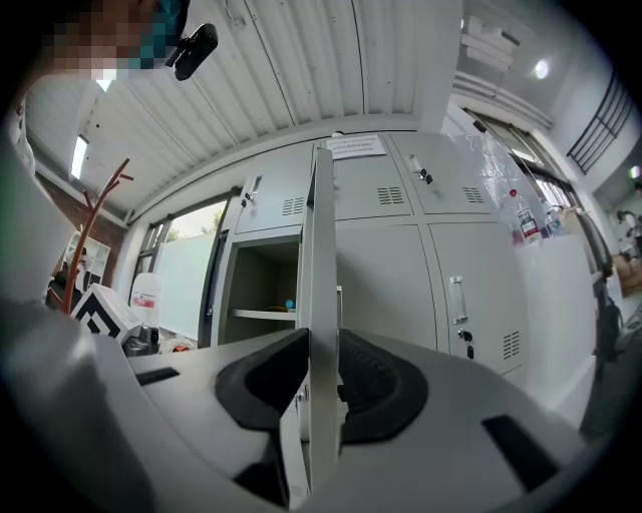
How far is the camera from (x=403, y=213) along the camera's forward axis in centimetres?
36.4

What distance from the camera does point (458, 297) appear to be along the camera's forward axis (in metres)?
0.266

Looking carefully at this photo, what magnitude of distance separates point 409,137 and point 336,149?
0.312 m

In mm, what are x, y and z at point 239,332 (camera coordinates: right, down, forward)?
(-278, 257, 437)

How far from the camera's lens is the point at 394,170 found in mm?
422

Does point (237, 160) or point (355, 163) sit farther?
point (237, 160)

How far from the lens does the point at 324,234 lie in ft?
0.417

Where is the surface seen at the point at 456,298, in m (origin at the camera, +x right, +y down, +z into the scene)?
(0.300, 0.096, 0.267)

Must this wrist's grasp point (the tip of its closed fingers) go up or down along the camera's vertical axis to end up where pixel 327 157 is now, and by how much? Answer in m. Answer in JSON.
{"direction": "up", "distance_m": 0.157}

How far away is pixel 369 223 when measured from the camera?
1.226 feet

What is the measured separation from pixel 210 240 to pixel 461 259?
2.096 m

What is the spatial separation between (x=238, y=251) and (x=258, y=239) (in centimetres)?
10.4

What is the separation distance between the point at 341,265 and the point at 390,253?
0.118m

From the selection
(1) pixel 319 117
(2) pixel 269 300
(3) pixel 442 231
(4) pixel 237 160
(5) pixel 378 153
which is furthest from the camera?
(4) pixel 237 160

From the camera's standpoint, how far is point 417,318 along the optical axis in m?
0.275

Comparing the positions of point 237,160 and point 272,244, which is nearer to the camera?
point 272,244

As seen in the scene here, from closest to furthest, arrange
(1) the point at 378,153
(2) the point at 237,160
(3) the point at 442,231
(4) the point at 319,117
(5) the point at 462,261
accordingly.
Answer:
(5) the point at 462,261 → (3) the point at 442,231 → (1) the point at 378,153 → (4) the point at 319,117 → (2) the point at 237,160

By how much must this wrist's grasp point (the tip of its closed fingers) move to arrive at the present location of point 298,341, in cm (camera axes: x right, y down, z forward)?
(-0.9, 0.5, -1.2)

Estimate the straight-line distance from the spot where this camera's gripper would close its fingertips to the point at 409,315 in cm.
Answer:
26.7

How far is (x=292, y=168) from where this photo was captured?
0.521 m

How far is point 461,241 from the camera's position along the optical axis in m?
0.305

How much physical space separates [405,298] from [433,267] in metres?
0.102

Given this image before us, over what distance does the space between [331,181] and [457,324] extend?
376mm

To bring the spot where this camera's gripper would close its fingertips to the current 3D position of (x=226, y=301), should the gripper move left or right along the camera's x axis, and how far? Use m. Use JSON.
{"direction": "left", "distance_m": 0.283}

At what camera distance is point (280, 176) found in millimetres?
518

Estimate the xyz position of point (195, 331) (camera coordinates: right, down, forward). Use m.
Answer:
(-1.316, 0.785, 1.195)

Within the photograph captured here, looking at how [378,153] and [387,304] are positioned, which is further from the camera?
[378,153]
